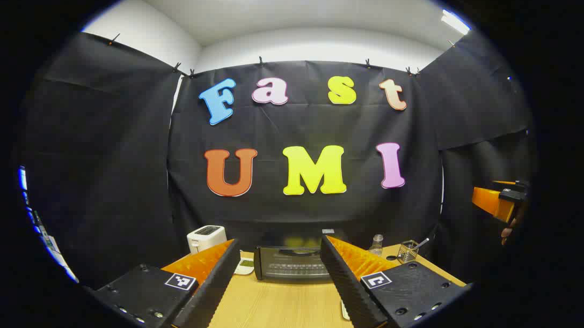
(1) how far away is the point at 228,155 from the closed electric oven at 291,264
(Unit: inches) Return JSON.
Solution: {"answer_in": 27.4}
(2) Does the closed electric oven at 291,264 or the point at 146,236 sit farther from the camera? Return JSON.
Solution: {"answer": "point at 146,236"}
(3) Find the distance between the point at 260,229 and the camera. (Unit: inches) Return JSON.
Solution: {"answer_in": 31.3}
(4) distance camera the point at 201,218
(Unit: inches) Return JSON.
Solution: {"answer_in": 32.0}
(5) Which object has the greater depth, the point at 265,206 or the point at 360,251? Return JSON.
Solution: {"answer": "point at 265,206"}
